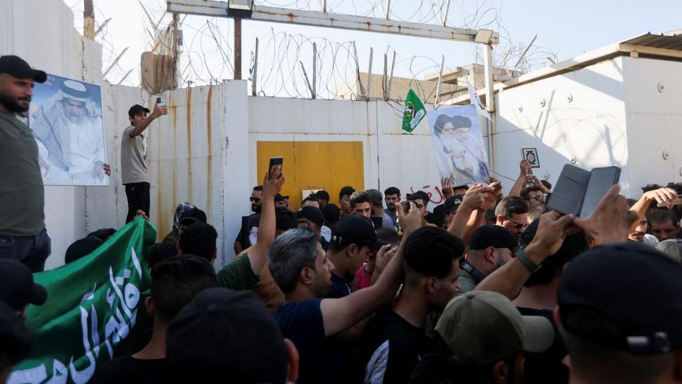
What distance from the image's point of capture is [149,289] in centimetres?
336

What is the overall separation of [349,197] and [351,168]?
1360 mm

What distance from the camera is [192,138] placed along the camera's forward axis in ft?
26.6

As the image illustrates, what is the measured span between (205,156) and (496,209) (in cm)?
444

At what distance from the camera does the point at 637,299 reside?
121 centimetres

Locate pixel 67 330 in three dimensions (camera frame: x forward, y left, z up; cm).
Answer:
(276, 134, -68)

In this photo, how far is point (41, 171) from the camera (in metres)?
4.06

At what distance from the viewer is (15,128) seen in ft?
10.4

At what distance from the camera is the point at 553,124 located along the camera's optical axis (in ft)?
32.6

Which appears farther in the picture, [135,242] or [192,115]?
[192,115]

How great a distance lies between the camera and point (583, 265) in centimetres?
132

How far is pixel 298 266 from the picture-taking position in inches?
107

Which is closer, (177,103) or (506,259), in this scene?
(506,259)

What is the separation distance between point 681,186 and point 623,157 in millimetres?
1135

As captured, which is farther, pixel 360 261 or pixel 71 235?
pixel 71 235

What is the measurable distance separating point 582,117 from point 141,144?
23.0ft

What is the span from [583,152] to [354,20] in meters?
4.48

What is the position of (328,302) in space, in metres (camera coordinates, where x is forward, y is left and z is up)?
(2.46, 0.05, -0.48)

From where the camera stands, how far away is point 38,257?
340 cm

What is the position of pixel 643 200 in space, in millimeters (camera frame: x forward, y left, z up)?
(2809, -1514, -44)

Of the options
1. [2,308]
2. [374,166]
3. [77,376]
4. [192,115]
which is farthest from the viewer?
[374,166]

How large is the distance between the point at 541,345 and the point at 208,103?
6788 mm

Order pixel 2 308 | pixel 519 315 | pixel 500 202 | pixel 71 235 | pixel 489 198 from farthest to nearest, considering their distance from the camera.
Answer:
pixel 71 235 → pixel 500 202 → pixel 489 198 → pixel 519 315 → pixel 2 308
